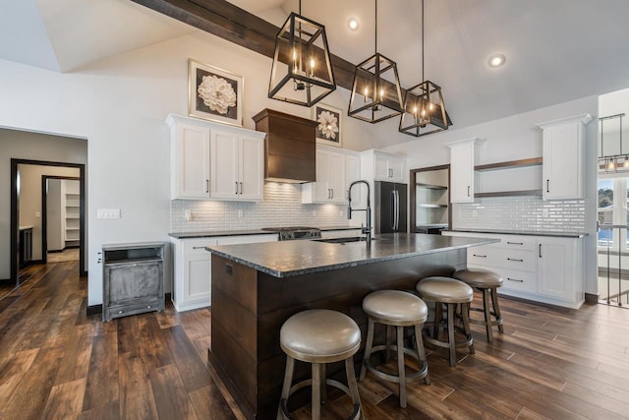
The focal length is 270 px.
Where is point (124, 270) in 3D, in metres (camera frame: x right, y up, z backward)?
(-2.21, -0.71, -3.18)

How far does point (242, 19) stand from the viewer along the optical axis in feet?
9.57

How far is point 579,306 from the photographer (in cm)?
349

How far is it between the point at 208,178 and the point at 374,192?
303 centimetres

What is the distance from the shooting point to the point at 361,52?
4.71 m

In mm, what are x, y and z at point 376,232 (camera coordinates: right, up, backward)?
(1192, -432, -5227)

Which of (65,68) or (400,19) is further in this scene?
(400,19)

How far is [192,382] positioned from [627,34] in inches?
215

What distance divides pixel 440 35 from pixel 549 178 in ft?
8.30

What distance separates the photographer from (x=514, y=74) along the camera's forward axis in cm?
386

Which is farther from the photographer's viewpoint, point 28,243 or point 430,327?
point 28,243

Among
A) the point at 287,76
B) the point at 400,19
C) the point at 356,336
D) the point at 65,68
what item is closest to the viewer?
the point at 356,336

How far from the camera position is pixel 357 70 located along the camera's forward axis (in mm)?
2391

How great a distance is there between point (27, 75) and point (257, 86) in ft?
9.13

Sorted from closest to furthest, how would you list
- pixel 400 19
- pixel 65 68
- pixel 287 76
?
pixel 287 76, pixel 65 68, pixel 400 19

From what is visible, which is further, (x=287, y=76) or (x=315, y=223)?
(x=315, y=223)

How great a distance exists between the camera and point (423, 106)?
2.76m

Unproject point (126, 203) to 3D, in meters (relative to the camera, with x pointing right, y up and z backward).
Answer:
(-2.43, 0.09, -3.54)

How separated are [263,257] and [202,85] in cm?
348

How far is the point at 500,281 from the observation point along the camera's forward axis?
8.43 feet

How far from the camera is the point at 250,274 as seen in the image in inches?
63.3

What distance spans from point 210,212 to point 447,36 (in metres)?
4.27

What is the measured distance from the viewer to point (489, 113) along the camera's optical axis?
4.51 metres
